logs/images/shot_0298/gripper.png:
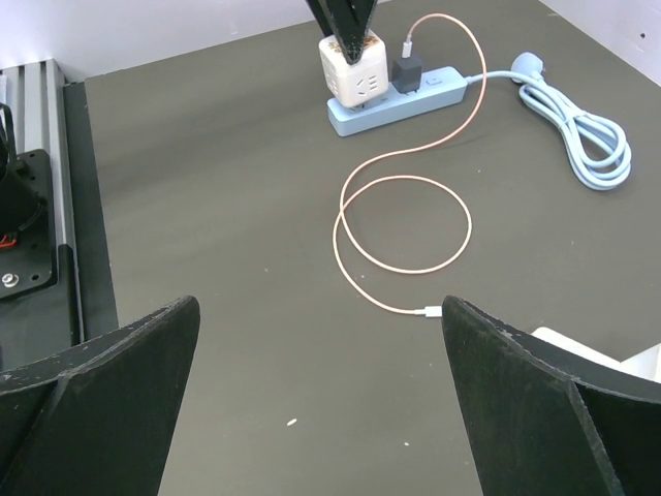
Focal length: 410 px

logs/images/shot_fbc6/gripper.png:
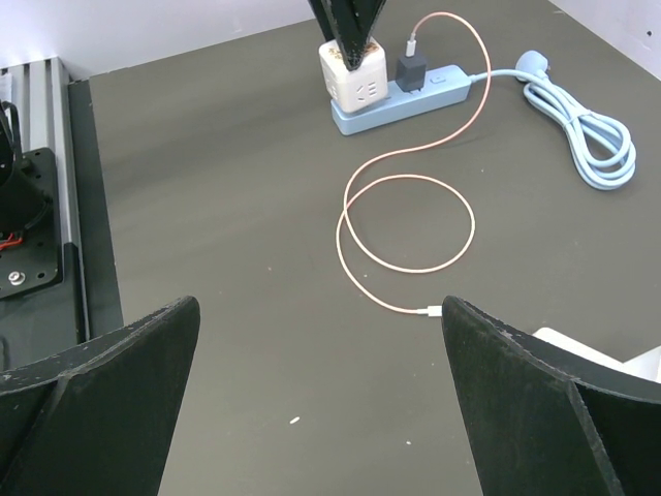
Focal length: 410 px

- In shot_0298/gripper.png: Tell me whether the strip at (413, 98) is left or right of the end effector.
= right
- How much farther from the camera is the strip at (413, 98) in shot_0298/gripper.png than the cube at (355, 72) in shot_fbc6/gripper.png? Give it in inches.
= 2.7
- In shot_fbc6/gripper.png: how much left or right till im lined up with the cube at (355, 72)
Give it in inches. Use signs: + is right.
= 1.2
